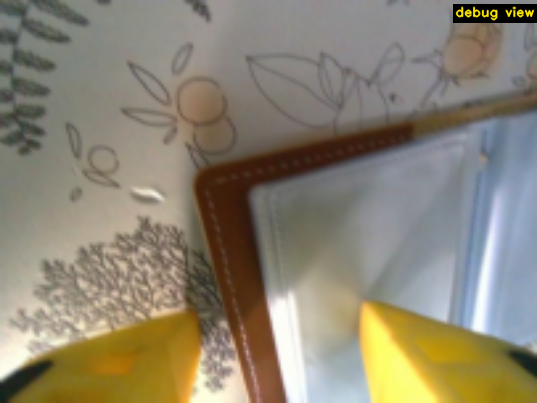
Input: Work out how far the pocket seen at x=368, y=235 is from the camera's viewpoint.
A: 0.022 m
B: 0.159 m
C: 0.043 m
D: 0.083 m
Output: D
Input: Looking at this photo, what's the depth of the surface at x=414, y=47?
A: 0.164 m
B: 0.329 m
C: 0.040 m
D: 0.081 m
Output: D
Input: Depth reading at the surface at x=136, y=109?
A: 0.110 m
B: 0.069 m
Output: B
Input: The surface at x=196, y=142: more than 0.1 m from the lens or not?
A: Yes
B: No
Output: B
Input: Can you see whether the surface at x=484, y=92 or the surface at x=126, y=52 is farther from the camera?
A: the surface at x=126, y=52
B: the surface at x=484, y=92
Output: B
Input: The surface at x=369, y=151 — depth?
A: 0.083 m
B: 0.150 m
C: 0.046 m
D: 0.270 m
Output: A
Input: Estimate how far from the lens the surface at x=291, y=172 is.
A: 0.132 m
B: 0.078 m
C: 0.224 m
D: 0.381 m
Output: B
